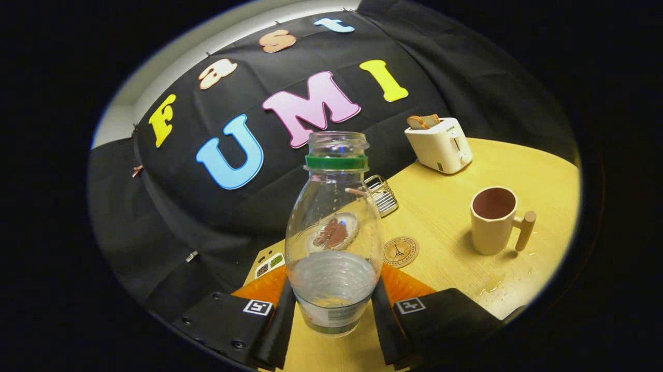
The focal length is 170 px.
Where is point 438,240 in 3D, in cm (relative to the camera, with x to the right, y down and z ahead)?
(20.7, 11.1, 29.0)

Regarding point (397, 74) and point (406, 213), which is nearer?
point (406, 213)

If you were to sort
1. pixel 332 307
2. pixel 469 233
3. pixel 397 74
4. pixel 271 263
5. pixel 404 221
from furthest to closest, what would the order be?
pixel 397 74
pixel 271 263
pixel 404 221
pixel 469 233
pixel 332 307

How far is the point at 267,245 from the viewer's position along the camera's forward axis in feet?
2.388

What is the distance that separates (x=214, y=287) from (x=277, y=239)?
2.031 feet

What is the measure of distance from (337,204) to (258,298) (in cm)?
8.5

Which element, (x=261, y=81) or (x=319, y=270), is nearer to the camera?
(x=319, y=270)

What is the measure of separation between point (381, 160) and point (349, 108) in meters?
0.294

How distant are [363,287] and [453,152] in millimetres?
489

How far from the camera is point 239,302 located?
62mm

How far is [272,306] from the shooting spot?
2.64 inches

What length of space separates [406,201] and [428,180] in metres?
0.126

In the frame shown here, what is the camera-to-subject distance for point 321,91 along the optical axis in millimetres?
599

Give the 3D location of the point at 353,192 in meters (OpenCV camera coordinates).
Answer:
(0.009, 0.000, 0.087)

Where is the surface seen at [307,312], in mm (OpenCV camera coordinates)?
(-22, 105, 95)

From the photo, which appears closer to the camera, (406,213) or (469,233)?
(469,233)

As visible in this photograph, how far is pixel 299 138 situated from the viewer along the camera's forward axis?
628 mm

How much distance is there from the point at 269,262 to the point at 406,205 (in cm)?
49.8

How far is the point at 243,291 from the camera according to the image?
0.080 m

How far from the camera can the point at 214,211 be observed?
63.0 cm

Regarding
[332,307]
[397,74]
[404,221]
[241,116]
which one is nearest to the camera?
[332,307]

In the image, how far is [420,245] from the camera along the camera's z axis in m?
0.307

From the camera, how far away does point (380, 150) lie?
2.300ft
